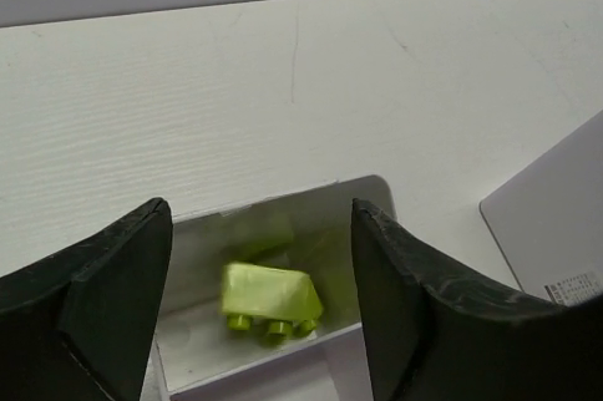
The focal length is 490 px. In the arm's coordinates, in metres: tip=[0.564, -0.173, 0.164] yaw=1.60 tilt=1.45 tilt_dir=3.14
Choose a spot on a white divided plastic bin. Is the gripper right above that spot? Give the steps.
White divided plastic bin: pixel (589, 219)
Going straight down, the gripper lands at: (208, 321)
Error right in the image ≈ 0.196 m
Error up in the image ≈ 0.046 m
Image right, in the arm's axes = (cos(yaw), sin(yaw)) = (cos(1.60), sin(1.60)) = (-0.029, 1.000)
Image up, in the arm's axes = (-sin(yaw), cos(yaw)) = (-1.000, -0.029)
Move = error right × image right + error up × image up = 0.196 × (-0.029, 1.000) + 0.046 × (-1.000, -0.029) = (-0.052, 0.195) m
New position = tip + move = (0.564, -0.173) + (-0.052, 0.195) = (0.512, 0.022) m
Length of the move = √((-0.052)² + 0.195²) = 0.202 m
Lined up (within 0.02 m)? 0.202 ≥ 0.02, so no
